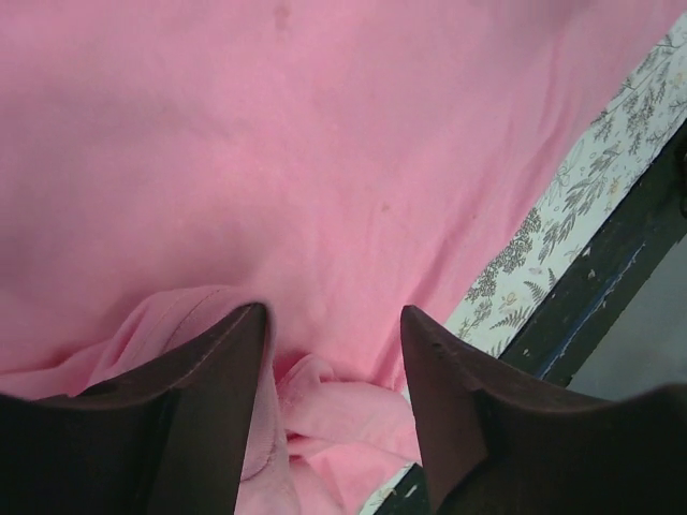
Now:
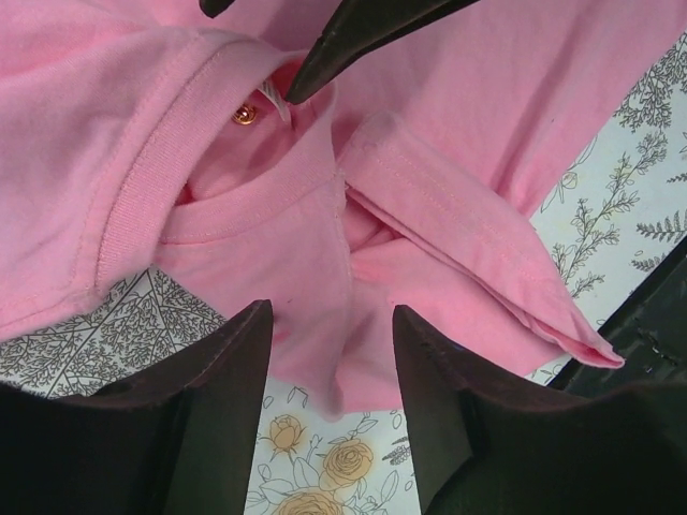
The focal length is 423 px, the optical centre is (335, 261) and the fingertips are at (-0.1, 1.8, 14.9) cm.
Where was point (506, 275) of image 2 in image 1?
[387, 439]
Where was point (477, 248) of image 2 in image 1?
[369, 431]
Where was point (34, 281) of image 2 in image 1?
out of view
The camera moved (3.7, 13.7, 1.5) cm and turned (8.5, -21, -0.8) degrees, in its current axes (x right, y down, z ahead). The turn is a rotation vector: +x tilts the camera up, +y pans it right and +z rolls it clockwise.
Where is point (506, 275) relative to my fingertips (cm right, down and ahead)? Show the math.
In image 1: (387, 439)
Lens distortion: small
Corrected for the turn = (387, 439) rotated by (-8.5, 21, 0.8) degrees = (569, 551)
Shift in y = 551 - 275 = 276 px
Pixels from centre = 551 - 261 = 290 px
Depth = (focal length × move down - pixels from centre × move ahead) / shift = (423 × 13.7 - 290 × 1.5) / 276 = (5795.1 - 435) / 276 = 5360.1 / 276 = 19.4 cm
Right of the camera = (x - centre x) × depth / focal length = (506 - 335) × 19.4 / 423 = 7.8 cm
Down from the camera = (y - centre y) × depth / focal length = (275 - 261) × 19.4 / 423 = 0.6 cm
From the fingertips = (right, down, depth) - fingertips = (7.8, 0.6, 19.4) - (-0.1, 1.8, 14.9) = (7.9, -1.2, 4.5) cm
Would closing now pinch that exact spot? no
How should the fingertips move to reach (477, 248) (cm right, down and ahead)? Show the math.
In image 1: (369, 431)
Lens distortion: small
Corrected for the turn = (369, 431) rotated by (-8.5, 21, 0.8) degrees = (545, 536)
Shift in y = 536 - 248 = 288 px
Pixels from centre = 536 - 261 = 275 px
Depth = (focal length × move down - pixels from centre × move ahead) / shift = (423 × 13.7 - 275 × 1.5) / 288 = (5795.1 - 412.5) / 288 = 5382.6 / 288 = 18.7 cm
Right of the camera = (x - centre x) × depth / focal length = (477 - 335) × 18.7 / 423 = 6.3 cm
Down from the camera = (y - centre y) × depth / focal length = (248 - 261) × 18.7 / 423 = -0.6 cm
From the fingertips = (right, down, depth) - fingertips = (6.3, -0.6, 18.7) - (-0.1, 1.8, 14.9) = (6.4, -2.4, 3.8) cm
Would closing now pinch that exact spot? no
